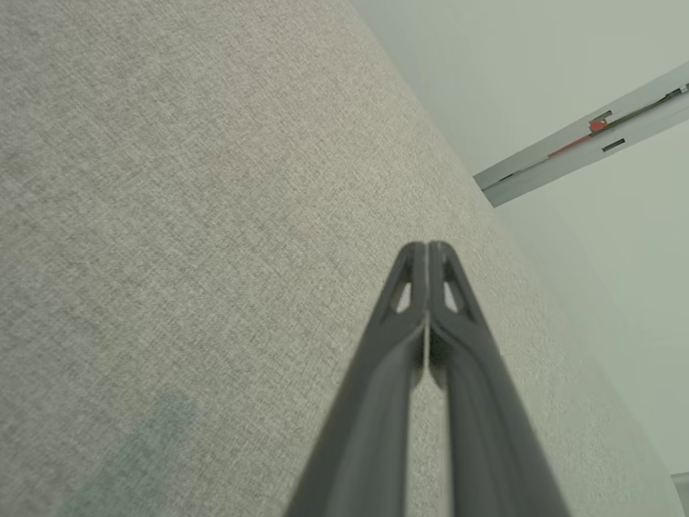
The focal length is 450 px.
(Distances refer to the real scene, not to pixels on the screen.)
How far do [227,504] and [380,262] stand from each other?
0.141 meters

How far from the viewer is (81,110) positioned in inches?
6.68

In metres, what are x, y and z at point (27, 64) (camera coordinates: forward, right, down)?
(0.162, -0.109, -0.067)

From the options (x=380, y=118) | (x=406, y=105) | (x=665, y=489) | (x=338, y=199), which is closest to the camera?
(x=338, y=199)

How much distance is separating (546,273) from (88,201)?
0.808 meters

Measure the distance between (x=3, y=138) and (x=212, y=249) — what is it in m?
0.074

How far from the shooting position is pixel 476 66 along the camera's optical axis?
2.072 ft

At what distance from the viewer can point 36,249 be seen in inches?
5.79

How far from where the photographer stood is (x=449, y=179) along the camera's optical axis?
37.7 cm

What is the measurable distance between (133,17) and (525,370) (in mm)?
331

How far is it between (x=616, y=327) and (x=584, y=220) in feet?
0.886

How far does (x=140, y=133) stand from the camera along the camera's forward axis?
183 mm

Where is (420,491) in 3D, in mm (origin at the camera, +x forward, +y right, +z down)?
(215, 37, 112)

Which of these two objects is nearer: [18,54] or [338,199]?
[18,54]

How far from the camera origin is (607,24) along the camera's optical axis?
0.540 m

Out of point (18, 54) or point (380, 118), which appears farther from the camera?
point (380, 118)

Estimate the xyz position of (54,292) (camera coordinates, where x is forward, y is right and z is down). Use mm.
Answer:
(147, -87, 10)

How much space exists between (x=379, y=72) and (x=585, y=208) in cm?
52.7

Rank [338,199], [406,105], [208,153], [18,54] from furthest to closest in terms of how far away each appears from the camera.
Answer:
[406,105] → [338,199] → [208,153] → [18,54]

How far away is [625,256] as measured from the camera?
2.420 feet

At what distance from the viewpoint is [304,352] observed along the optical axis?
0.200 meters

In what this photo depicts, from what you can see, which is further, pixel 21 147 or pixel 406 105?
pixel 406 105

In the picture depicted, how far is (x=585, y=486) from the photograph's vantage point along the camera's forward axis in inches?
13.14
